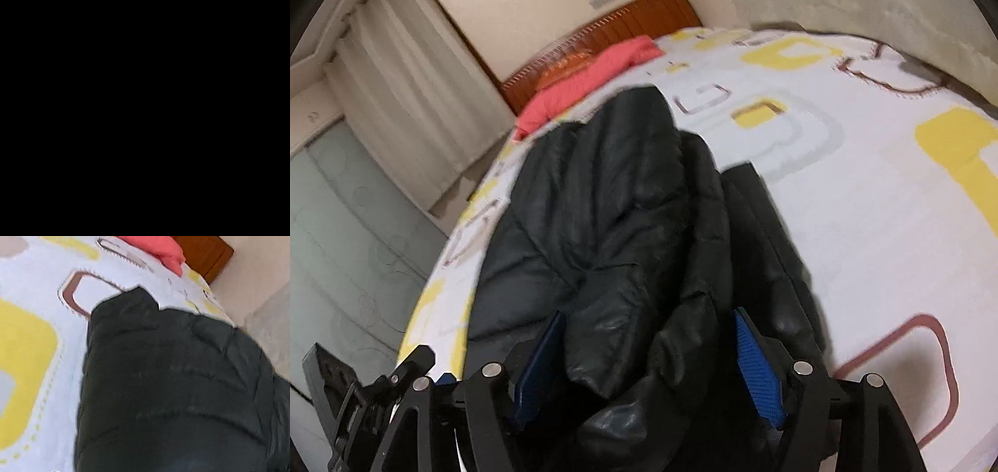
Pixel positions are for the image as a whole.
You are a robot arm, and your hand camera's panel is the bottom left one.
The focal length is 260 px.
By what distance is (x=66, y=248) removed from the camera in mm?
607

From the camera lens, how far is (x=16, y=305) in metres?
0.305

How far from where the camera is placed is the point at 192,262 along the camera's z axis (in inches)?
70.51

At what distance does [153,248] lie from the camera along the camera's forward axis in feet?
4.095

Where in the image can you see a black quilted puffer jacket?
(175,439)

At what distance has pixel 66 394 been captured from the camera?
0.253m

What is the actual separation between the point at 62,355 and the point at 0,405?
0.112m

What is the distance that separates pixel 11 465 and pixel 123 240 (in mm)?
1238

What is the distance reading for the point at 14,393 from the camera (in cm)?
20.9

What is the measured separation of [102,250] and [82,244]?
0.295 ft

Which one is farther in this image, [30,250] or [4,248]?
[30,250]

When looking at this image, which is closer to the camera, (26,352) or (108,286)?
(26,352)

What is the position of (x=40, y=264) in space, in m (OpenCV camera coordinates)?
(-0.196, -0.178, 0.441)

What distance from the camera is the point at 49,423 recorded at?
0.694ft

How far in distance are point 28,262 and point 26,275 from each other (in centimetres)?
6.1

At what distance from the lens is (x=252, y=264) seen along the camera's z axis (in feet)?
5.078

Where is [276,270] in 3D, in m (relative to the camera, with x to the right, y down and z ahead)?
(0.744, -0.526, 1.308)

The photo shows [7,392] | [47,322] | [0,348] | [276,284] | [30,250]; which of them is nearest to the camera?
[7,392]
